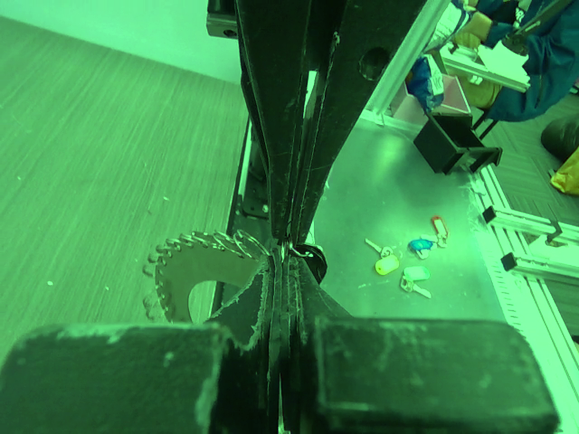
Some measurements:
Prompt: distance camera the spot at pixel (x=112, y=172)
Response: around 530 millimetres

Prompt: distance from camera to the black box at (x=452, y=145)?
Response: around 711 millimetres

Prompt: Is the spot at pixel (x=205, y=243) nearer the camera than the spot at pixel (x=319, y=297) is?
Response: no

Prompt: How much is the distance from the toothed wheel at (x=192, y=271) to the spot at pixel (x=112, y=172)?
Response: around 414 millimetres

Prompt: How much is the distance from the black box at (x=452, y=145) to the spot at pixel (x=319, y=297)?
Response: around 714 millimetres

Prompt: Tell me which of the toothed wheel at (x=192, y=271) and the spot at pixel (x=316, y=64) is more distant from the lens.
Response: the toothed wheel at (x=192, y=271)

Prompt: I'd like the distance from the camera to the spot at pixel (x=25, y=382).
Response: around 31 millimetres

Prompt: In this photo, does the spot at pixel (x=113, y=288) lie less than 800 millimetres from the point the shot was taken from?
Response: yes

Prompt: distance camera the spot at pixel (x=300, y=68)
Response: around 102 millimetres

